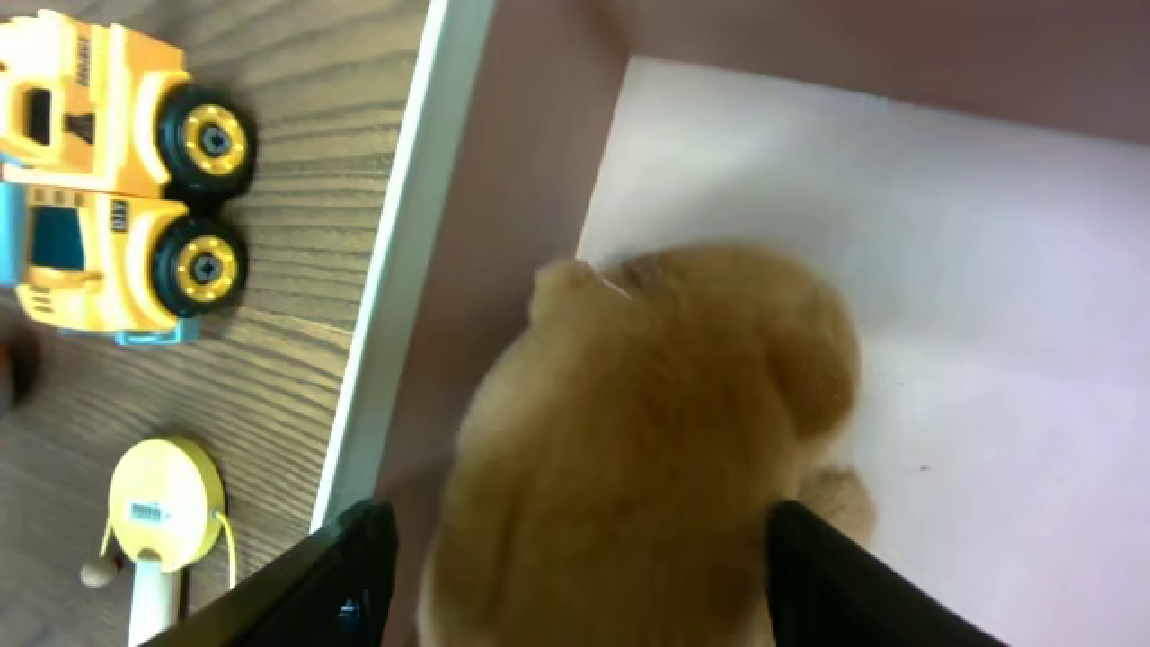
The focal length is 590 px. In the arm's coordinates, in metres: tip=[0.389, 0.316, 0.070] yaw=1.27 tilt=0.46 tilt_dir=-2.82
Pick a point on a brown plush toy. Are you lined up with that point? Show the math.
Brown plush toy: at (665, 432)
Going straight down, the gripper lands at: (568, 535)
Offset right in the picture ≈ 0.016 m
Offset up in the picture ≈ 0.017 m
Picture right, in the arm's axes = (cos(yaw), sin(yaw)) = (cos(1.27), sin(1.27)) = (0.296, 0.955)
Picture up, in the arm's axes = (-sin(yaw), cos(yaw)) = (-0.955, 0.296)
Move = offset right × picture right + offset up × picture up = 0.016 × (0.296, 0.955) + 0.017 × (-0.955, 0.296) = (-0.011, 0.020) m
New position = tip + move = (0.389, 0.316) + (-0.011, 0.020) = (0.378, 0.336) m
Length of the move = √((-0.011)² + 0.020²) = 0.023 m
Lined up (within 0.02 m)? 0.023 ≥ 0.02, so no
